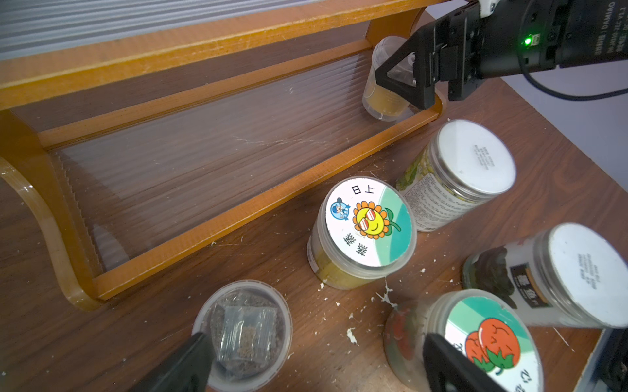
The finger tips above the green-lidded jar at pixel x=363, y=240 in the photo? no
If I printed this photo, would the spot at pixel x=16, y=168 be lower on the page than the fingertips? no
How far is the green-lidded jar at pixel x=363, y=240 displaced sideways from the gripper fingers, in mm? right 39
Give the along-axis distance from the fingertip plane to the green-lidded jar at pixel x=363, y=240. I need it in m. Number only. 0.086
